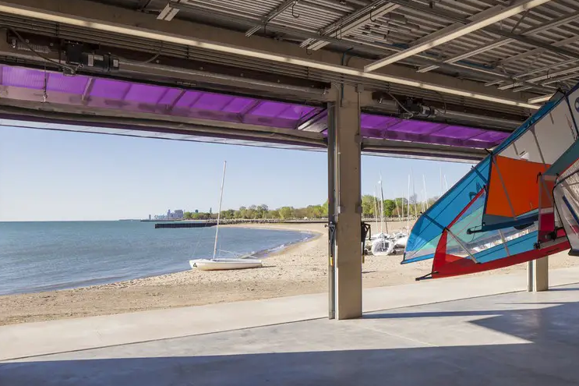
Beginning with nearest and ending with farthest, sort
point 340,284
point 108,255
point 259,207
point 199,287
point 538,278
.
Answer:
1. point 340,284
2. point 538,278
3. point 199,287
4. point 108,255
5. point 259,207

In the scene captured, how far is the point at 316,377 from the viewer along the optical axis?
424cm

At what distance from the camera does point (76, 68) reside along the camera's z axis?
16.4 feet

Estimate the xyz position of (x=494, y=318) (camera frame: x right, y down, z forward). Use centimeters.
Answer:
(285, 175, 659)

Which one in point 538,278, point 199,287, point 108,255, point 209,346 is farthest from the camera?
point 108,255

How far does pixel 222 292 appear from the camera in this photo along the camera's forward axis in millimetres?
14269

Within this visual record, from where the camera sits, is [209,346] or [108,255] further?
[108,255]

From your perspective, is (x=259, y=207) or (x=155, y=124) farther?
(x=259, y=207)

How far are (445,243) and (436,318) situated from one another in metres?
2.92

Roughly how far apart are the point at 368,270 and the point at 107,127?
1337cm

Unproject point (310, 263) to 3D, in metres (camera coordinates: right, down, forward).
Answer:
(1.02, 3.42, 23.12)

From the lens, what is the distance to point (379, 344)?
5312 mm

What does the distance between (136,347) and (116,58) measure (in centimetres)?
310

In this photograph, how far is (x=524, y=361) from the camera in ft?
15.1

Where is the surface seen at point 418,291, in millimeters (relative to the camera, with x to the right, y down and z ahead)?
(2449, 1870, 9077)

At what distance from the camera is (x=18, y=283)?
22.2m

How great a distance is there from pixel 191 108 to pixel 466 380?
4558mm

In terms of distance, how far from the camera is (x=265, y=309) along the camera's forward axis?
24.6ft

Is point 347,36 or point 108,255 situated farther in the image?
point 108,255

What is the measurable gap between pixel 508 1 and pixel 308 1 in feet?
6.14

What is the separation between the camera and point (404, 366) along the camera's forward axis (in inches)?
178

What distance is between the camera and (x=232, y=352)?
5.09 metres

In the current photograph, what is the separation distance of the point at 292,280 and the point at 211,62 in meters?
12.2
